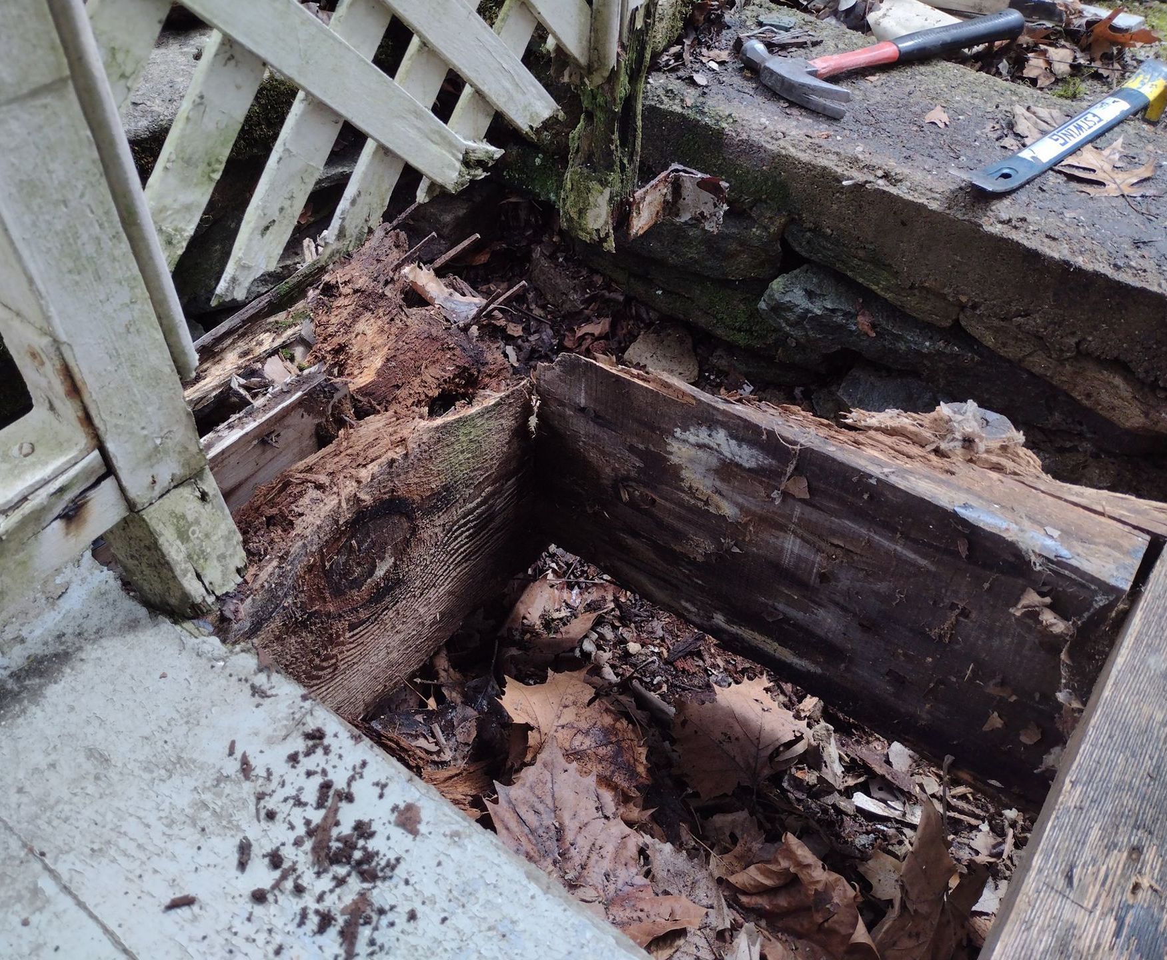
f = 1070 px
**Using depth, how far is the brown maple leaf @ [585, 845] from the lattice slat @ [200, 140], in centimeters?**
65.4

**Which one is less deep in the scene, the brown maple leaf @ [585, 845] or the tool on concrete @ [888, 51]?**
brown maple leaf

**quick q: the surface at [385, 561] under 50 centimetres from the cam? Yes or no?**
No.

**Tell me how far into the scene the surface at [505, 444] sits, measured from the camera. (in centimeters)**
74.0

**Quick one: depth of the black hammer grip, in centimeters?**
124.7

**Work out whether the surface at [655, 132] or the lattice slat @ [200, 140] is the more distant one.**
surface at [655, 132]

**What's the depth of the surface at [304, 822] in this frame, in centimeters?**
53.8

